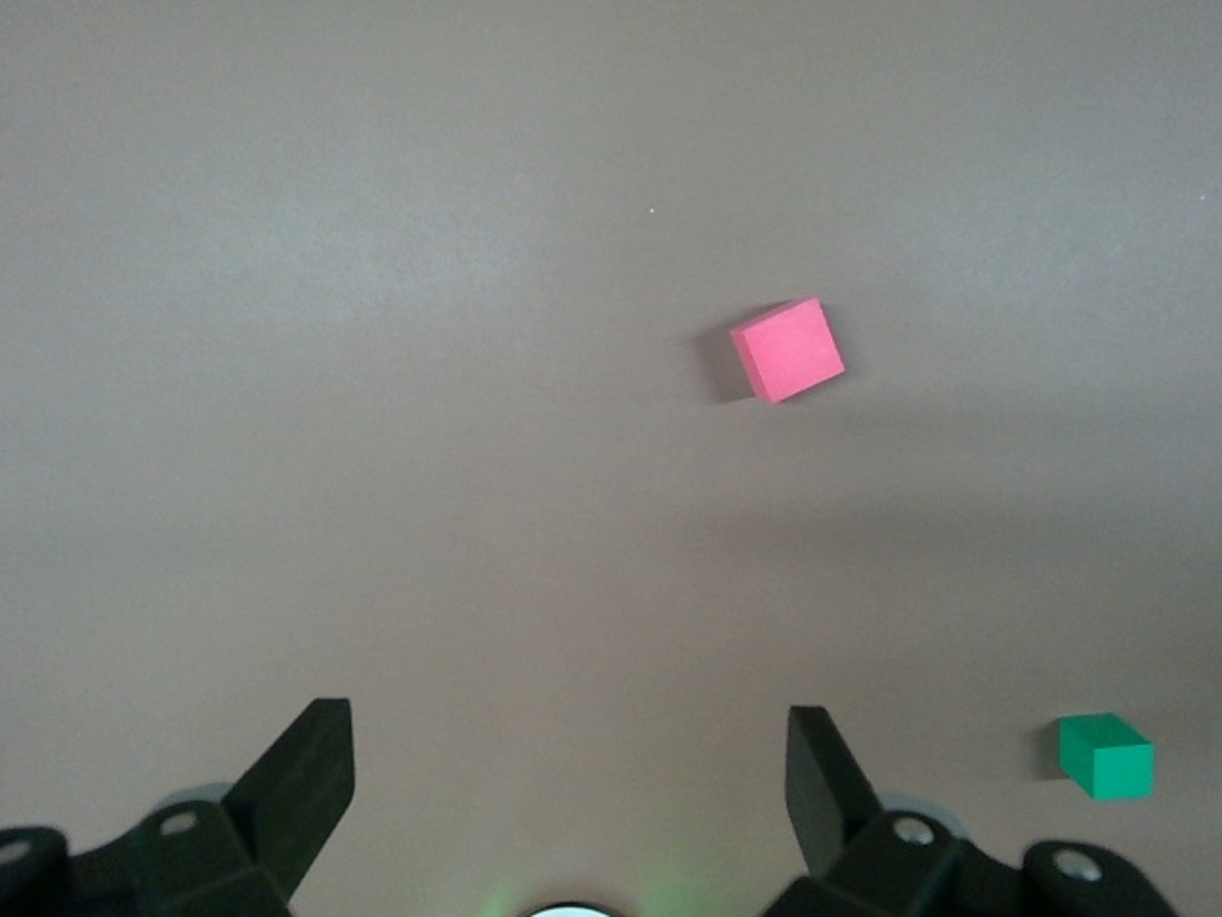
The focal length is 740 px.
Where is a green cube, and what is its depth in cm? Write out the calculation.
Pixel: (1104, 753)
Edges: (1107, 715), (1107, 799)
Span in pixels = 799 - 715 = 84 px
Actual span ~ 7.1 cm
Distance from the camera = focal length * actual span / span in pixels = 740 * 7.1 / 84 = 62.5 cm
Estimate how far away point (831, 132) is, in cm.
57.1
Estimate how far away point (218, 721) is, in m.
0.668
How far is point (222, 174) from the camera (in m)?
0.577
